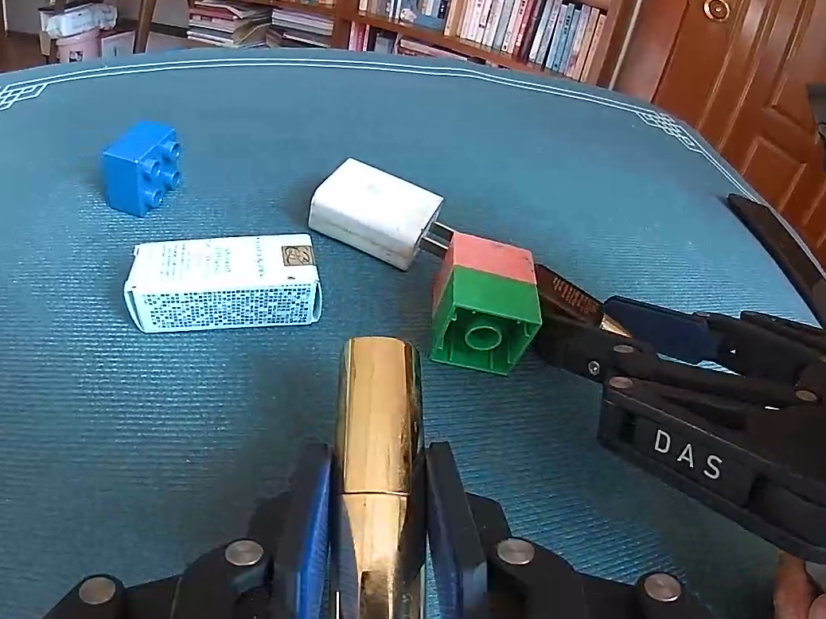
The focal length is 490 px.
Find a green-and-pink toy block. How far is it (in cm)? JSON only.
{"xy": [487, 305], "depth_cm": 15.6}
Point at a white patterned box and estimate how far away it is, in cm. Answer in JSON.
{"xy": [224, 282], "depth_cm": 15.3}
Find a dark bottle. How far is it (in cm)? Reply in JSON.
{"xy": [569, 301], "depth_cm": 17.8}
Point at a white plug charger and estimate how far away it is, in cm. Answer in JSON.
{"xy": [375, 211], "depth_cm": 19.4}
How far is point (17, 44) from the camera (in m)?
2.696
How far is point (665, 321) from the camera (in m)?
0.169
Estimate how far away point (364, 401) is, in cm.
11.6
